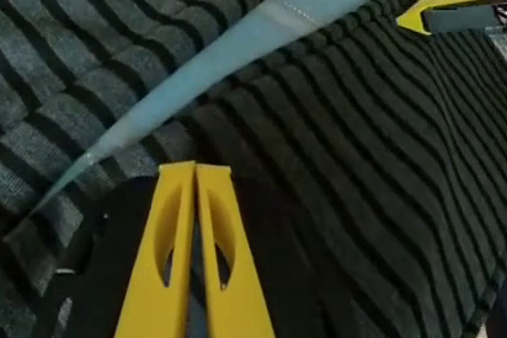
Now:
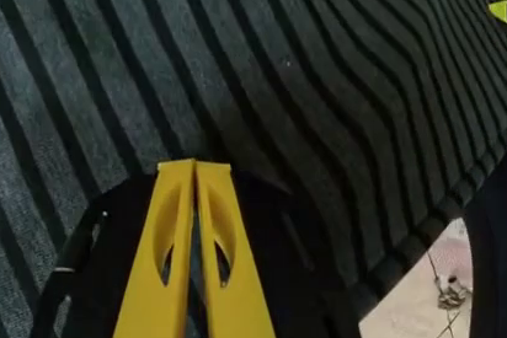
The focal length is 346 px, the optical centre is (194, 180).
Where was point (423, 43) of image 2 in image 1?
[439, 181]
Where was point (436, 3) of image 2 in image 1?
[443, 119]
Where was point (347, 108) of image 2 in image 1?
[375, 297]
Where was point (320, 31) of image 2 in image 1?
[341, 217]
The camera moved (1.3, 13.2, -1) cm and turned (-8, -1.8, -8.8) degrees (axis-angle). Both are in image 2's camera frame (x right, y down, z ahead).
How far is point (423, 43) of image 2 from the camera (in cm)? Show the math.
In image 1: (439, 181)
Lens distortion: too large to triangulate
Depth ≈ 28.0 cm
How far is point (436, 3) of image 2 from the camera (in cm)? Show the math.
In image 1: (443, 119)
Lens distortion: too large to triangulate
Depth ≈ 29.8 cm
